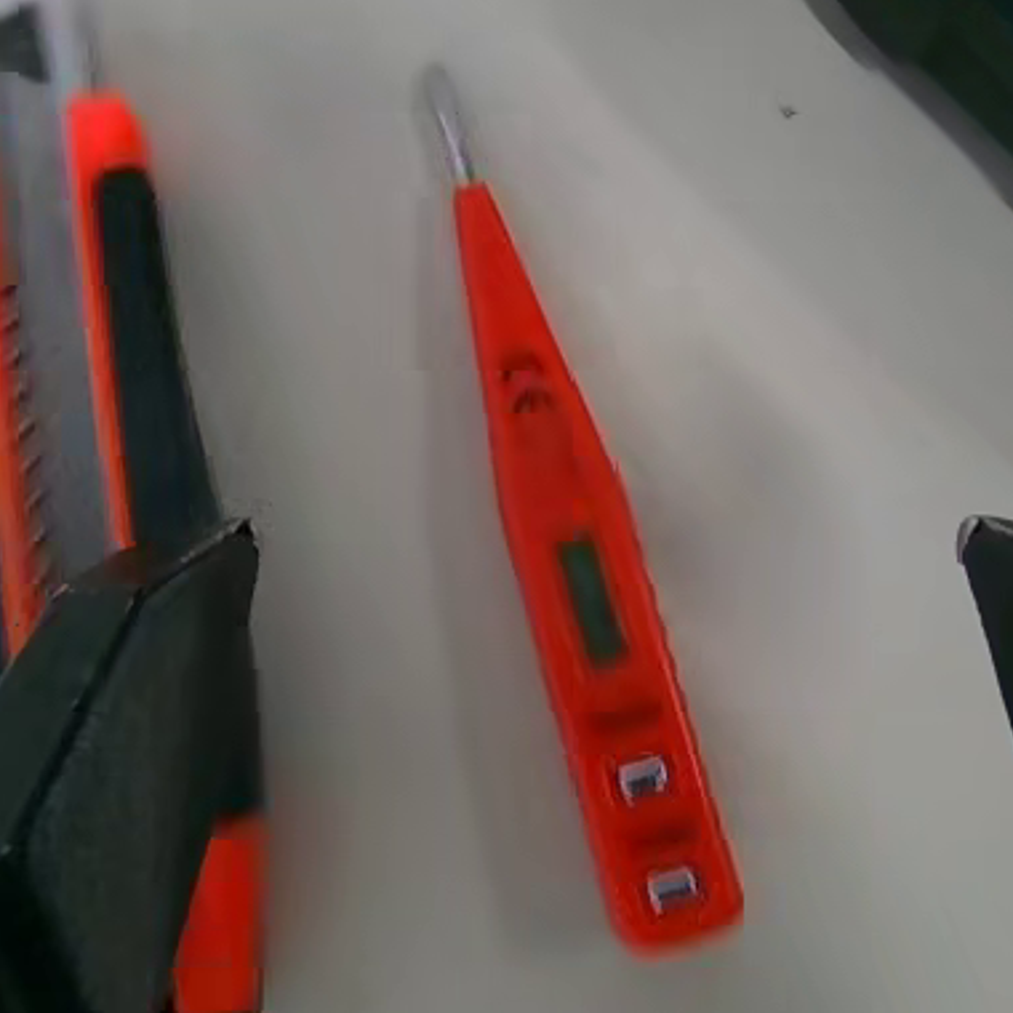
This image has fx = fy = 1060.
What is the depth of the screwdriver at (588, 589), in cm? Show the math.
Actual size ≈ 12.2 cm
Edges: (448, 77), (685, 941)
Size in pixels = √((685 - 448)² + (941 - 77)²) = 896 px
Distance = focal length · actual size / size in pixels = 1060 · 12.2 / 896 = 14.4 cm
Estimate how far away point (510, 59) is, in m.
0.15
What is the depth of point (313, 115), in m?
0.15
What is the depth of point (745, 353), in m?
0.15
